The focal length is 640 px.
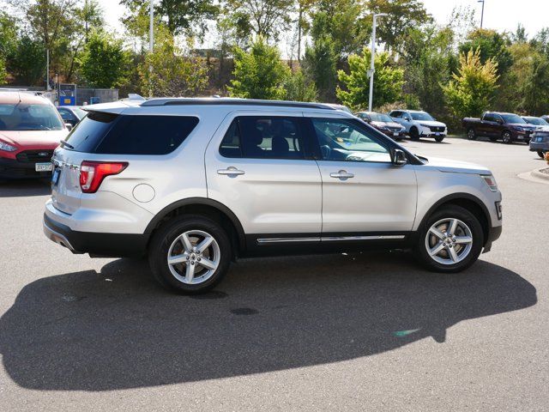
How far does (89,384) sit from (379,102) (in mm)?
44243

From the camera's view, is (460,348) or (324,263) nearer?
(460,348)

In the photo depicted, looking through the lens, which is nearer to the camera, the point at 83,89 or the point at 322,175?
the point at 322,175

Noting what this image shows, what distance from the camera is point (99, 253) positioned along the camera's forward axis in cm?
584

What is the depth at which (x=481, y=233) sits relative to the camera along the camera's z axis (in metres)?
7.13

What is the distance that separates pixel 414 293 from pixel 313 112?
2086mm

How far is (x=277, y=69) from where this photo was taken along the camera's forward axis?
38375mm

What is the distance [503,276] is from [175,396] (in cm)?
444

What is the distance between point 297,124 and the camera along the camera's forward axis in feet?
21.3

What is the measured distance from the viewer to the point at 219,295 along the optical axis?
6.11 m

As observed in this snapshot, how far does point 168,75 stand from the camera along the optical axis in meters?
31.6

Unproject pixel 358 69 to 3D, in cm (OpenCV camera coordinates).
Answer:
(620, -1003, 4712)

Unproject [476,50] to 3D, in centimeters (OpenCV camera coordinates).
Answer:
(1645, -1268, 5234)

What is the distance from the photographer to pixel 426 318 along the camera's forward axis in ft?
18.2

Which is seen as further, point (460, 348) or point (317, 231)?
point (317, 231)

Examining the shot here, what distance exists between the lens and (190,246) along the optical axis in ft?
19.6

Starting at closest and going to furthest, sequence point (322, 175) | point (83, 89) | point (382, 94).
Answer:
point (322, 175)
point (83, 89)
point (382, 94)

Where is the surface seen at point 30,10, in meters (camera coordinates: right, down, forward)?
(-21.24, -16.98, 55.94)

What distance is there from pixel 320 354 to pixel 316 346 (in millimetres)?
160

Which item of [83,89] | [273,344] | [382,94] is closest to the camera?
[273,344]

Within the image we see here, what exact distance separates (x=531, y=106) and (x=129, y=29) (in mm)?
33197

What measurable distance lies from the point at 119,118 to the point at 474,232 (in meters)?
3.98

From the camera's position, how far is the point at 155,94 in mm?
32844
